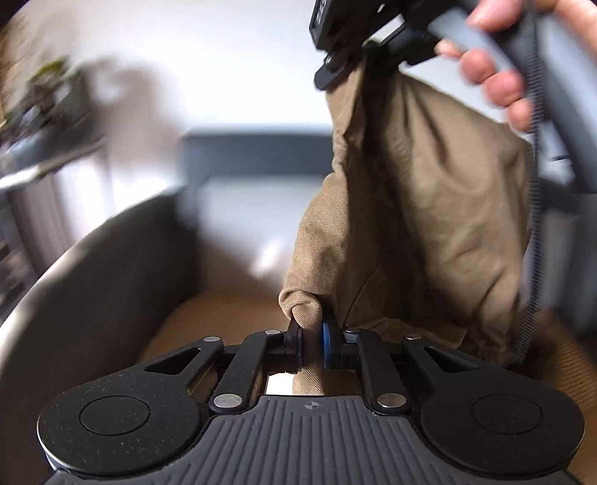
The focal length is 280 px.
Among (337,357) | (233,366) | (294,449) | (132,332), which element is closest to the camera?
(294,449)

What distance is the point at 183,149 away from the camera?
0.657 m

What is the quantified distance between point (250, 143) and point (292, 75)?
20.7 cm

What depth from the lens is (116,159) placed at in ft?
2.361

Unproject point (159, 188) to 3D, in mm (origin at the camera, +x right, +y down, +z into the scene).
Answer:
(-461, -190, 762)

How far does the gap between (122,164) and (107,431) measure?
946 mm

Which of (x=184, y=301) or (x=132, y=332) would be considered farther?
(x=184, y=301)

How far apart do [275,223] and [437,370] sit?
648 mm

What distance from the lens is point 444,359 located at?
78mm

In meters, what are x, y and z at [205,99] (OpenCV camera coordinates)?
(-0.277, -0.406, 0.638)

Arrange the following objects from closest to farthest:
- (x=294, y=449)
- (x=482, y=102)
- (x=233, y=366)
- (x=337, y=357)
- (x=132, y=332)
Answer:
1. (x=294, y=449)
2. (x=233, y=366)
3. (x=337, y=357)
4. (x=132, y=332)
5. (x=482, y=102)

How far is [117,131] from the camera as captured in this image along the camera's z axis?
0.673 meters

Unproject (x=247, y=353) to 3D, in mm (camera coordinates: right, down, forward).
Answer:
(-19, 33, 84)

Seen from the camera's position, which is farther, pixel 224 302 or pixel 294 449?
pixel 224 302

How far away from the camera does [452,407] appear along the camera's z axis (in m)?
0.051

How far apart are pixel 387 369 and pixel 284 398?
0.030 m

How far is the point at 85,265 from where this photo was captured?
0.376 m

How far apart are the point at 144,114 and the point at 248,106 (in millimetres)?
336

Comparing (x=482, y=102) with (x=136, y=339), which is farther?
(x=482, y=102)

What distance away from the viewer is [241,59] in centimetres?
58.1

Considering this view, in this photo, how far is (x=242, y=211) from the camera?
68.9 centimetres

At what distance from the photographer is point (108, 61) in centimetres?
54.7

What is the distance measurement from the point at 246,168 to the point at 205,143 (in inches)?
5.19
